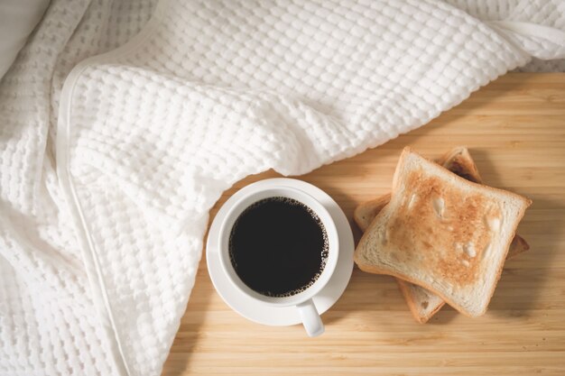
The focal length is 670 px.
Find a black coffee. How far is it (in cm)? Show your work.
Location: (278, 246)
Endpoints: (258, 201), (298, 292)
Apparent size = √((298 − 258)² + (292 − 201)²) = 99 px
Real size ≈ 8.9 cm
Distance = focal length × real size ÷ apparent size = 670 × 8.9 ÷ 99 = 60.2 cm
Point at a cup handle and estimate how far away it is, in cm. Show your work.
Location: (310, 318)
Endpoints: (304, 302), (317, 335)
Apparent size = √((317 − 304)² + (335 − 302)²) = 35 px
Real size ≈ 2.9 cm
Distance = focal length × real size ÷ apparent size = 670 × 2.9 ÷ 35 = 55.5 cm
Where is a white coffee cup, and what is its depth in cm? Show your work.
Location: (311, 290)
Endpoints: (252, 191), (322, 332)
Apparent size = √((322 − 252)² + (332 − 191)²) = 157 px
Real size ≈ 13.4 cm
Distance = focal length × real size ÷ apparent size = 670 × 13.4 ÷ 157 = 57.2 cm
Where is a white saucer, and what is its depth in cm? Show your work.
Location: (263, 309)
Endpoints: (217, 289), (350, 228)
Apparent size = √((350 − 217)² + (289 − 228)²) = 146 px
Real size ≈ 13.5 cm
Distance = focal length × real size ÷ apparent size = 670 × 13.5 ÷ 146 = 62.0 cm
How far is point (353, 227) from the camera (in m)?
0.638
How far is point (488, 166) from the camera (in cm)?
64.2
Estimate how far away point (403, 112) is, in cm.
63.1
